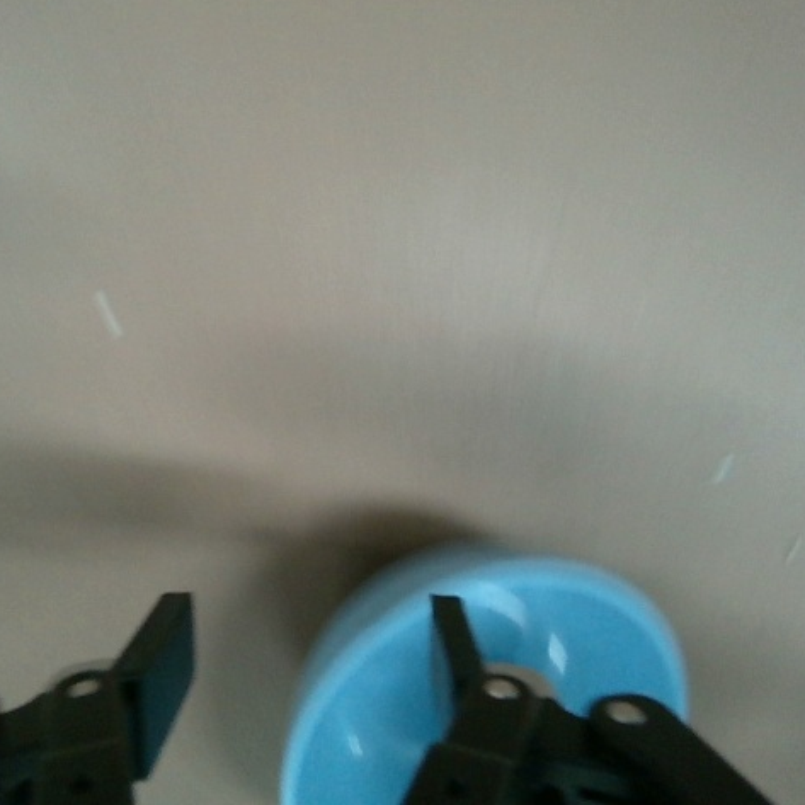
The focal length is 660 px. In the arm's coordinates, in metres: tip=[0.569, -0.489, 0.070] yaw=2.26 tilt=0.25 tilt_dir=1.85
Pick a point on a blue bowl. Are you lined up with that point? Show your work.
Blue bowl: at (562, 618)
Spot straight below the gripper: (277, 553)
Error right in the picture ≈ 0.093 m
Error up in the picture ≈ -0.024 m
Picture right, in the arm's axes = (cos(yaw), sin(yaw)) = (cos(2.26), sin(2.26)) = (-0.636, 0.772)
Picture up, in the arm's axes = (-sin(yaw), cos(yaw)) = (-0.772, -0.636)
Move = error right × picture right + error up × picture up = 0.093 × (-0.636, 0.772) + (-0.024) × (-0.772, -0.636) = (-0.041, 0.087) m
Target = tip + move = (0.569, -0.489) + (-0.041, 0.087) = (0.528, -0.402) m
Distance to move = √((-0.041)² + 0.087²) = 0.096 m
Lined up (within 0.02 m)? 0.096 ≥ 0.02, so no
